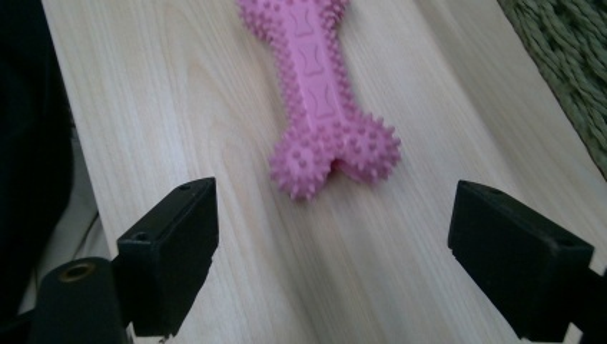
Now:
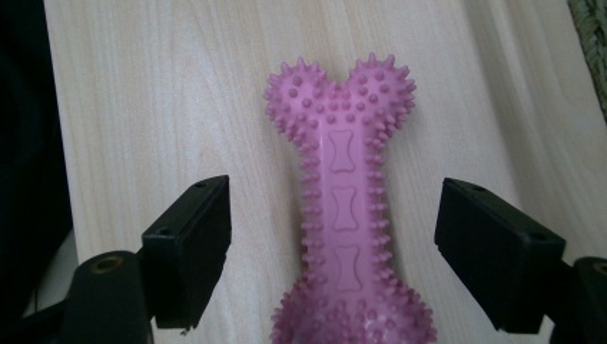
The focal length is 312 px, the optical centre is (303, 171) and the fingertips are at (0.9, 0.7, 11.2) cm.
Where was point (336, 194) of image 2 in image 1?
[302, 50]
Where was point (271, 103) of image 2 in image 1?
[241, 2]
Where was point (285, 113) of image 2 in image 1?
[253, 5]
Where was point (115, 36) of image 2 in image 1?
out of view
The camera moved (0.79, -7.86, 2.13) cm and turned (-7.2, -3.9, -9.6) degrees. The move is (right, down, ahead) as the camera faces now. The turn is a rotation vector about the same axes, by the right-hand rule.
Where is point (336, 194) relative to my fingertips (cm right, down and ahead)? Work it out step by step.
Same point in image 1: (302, 50)
Lens distortion: small
With the camera's turn undone = (302, 50) rotated by (7.2, 3.9, 9.6) degrees = (349, 5)
Parallax in y = 5 - 194 = -189 px
Pixels from centre = 5 - 171 = -166 px
Depth = (focal length * move down - pixels from centre * move ahead) / parallax = (312 * (-7.86) - (-166) * 2.13) / (-189) = (-2452.32 - (-353.58)) / (-189) = -2098.74 / (-189) = 11.1 cm
Right of the camera = (x - centre x) * depth / focal length = (336 - 303) * 11.1 / 312 = 1.2 cm
Down from the camera = (y - centre y) * depth / focal length = (194 - 171) * 11.1 / 312 = 0.8 cm
From the fingertips = (right, down, depth) - fingertips = (1.2, 0.8, 11.1) - (0.9, 0.7, 11.2) = (0.3, 0.1, -0.1) cm
Between the fingers? yes
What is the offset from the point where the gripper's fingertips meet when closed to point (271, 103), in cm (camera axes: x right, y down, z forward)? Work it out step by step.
Same point in image 1: (241, 2)
Lens distortion: small
With the camera's turn undone = (241, 2) rotated by (7.2, 3.9, 9.6) degrees = (293, -58)
Parallax in y = -58 - 103 = -161 px
Pixels from centre = -58 - 171 = -229 px
Depth = (focal length * move down - pixels from centre * move ahead) / parallax = (312 * (-7.86) - (-229) * 2.13) / (-161) = (-2452.32 - (-487.77)) / (-161) = -1964.55 / (-161) = 12.2 cm
Right of the camera = (x - centre x) * depth / focal length = (271 - 303) * 12.2 / 312 = -1.3 cm
Down from the camera = (y - centre y) * depth / focal length = (103 - 171) * 12.2 / 312 = -2.7 cm
From the fingertips = (right, down, depth) - fingertips = (-1.3, -2.7, 12.2) - (0.9, 0.7, 11.2) = (-2.2, -3.4, 1.0) cm
Between the fingers? no
